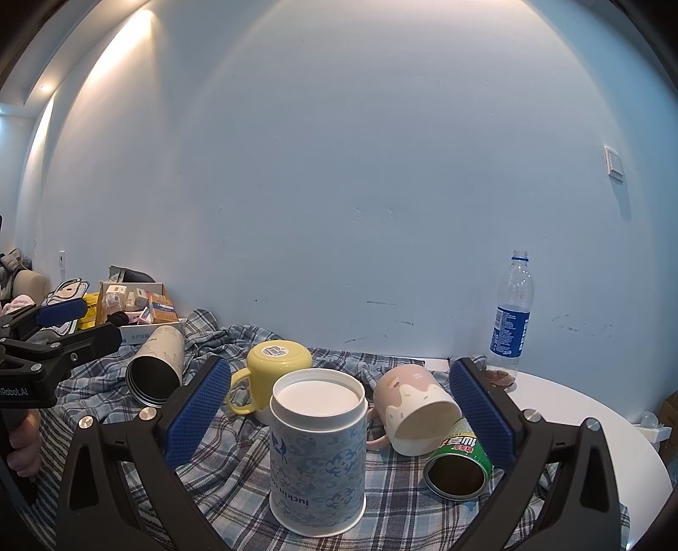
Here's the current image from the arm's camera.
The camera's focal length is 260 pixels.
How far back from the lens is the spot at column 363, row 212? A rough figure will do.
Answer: It's 49 cm away.
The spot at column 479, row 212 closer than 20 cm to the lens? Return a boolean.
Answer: false
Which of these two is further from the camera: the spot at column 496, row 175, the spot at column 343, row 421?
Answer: I'd go with the spot at column 496, row 175.
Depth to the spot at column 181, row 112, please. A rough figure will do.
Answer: Approximately 51 cm.
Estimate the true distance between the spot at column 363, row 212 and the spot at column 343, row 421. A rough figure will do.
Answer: Around 42 cm, point to point.
